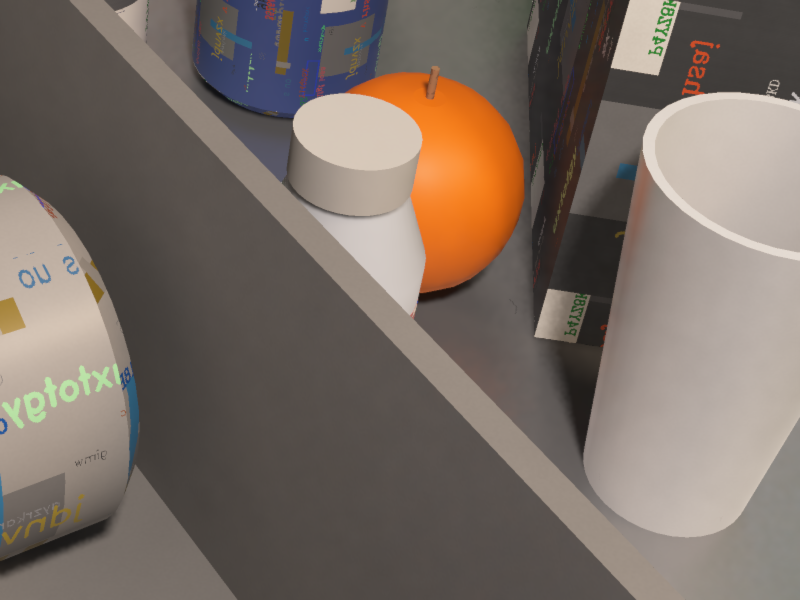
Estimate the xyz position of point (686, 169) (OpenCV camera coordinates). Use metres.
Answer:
(0.075, -0.034, 0.435)

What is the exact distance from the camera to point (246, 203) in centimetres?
34.8

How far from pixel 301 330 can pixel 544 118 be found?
235 mm

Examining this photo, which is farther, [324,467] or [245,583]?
[245,583]

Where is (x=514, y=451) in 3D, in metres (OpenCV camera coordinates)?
(0.021, 0.027, 0.299)

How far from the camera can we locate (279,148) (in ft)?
1.84

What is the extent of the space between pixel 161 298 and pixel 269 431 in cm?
4.8

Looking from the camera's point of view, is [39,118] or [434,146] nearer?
[39,118]

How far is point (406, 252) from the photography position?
39.1cm

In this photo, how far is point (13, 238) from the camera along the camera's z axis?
1.203 feet

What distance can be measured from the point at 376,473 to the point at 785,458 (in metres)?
0.19

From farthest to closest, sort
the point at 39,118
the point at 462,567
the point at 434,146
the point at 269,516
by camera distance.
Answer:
the point at 434,146, the point at 39,118, the point at 269,516, the point at 462,567

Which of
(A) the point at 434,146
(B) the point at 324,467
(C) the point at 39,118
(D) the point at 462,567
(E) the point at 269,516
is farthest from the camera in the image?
(A) the point at 434,146

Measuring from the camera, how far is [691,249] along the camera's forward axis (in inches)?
15.31

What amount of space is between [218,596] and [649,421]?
0.12 m

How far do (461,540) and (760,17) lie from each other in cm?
18.6

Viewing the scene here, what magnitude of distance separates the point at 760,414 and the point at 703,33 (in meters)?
0.10

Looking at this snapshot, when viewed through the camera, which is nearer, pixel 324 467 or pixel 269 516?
pixel 324 467

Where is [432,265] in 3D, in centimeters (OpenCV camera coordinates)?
(0.9, -1.0, 48.4)

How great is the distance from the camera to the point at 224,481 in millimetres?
397

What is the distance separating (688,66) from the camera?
443 mm

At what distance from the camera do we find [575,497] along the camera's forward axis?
0.29m

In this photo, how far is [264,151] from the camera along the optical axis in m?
0.56
